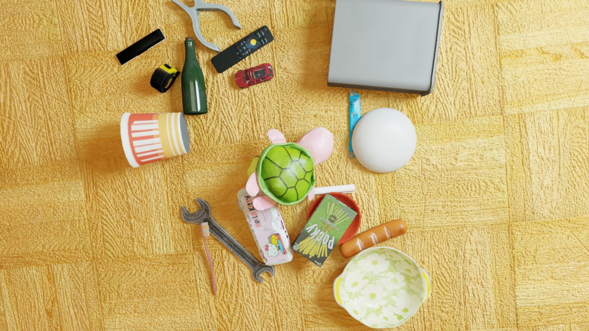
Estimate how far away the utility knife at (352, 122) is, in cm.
97.1
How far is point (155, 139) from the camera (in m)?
0.89
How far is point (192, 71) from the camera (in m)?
0.94
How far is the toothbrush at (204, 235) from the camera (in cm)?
101.0
